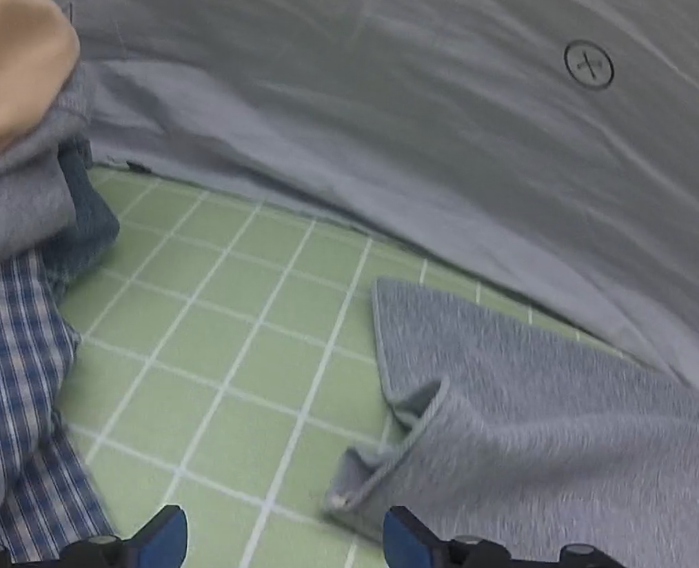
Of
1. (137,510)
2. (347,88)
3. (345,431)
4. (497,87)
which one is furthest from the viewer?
(347,88)

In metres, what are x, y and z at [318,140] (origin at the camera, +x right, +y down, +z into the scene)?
(-0.018, -0.096, 0.332)

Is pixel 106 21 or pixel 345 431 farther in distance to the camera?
pixel 106 21

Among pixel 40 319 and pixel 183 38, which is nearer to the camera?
pixel 40 319

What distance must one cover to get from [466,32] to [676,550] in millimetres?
304

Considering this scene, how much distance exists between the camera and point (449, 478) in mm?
195

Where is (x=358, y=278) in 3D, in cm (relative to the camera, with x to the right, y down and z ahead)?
(0.5, -0.4, 30.6)

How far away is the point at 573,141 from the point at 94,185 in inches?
12.08

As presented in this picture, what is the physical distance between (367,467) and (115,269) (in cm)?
17.3

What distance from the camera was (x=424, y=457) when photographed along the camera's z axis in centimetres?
19.1

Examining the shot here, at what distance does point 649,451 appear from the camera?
0.265 meters

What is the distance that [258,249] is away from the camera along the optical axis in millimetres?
305

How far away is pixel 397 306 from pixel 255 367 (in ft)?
0.313

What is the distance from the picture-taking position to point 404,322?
28.6 centimetres

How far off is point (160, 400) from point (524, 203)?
24.1cm

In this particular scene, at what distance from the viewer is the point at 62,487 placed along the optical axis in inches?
6.36

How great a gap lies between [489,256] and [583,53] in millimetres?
146

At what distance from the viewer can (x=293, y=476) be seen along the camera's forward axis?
0.657 ft

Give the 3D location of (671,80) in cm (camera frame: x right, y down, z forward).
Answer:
(17.8, -12.1, 22.9)

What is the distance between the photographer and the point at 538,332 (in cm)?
31.3

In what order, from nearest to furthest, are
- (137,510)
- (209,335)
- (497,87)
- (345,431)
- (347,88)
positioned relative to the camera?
1. (137,510)
2. (345,431)
3. (209,335)
4. (497,87)
5. (347,88)

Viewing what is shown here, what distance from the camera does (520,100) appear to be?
0.898 ft
